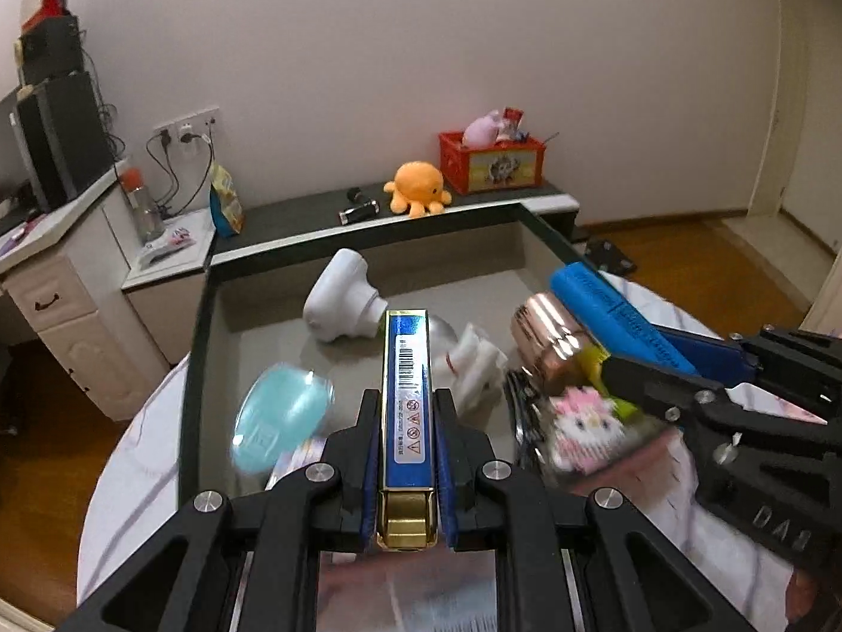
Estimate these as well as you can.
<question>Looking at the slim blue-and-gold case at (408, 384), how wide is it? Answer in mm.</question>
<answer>15 millimeters</answer>
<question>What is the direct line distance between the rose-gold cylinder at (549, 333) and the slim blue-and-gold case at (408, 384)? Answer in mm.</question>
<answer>139 millimeters</answer>
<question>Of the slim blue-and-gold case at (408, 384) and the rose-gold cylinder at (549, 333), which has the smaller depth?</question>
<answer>the slim blue-and-gold case</answer>
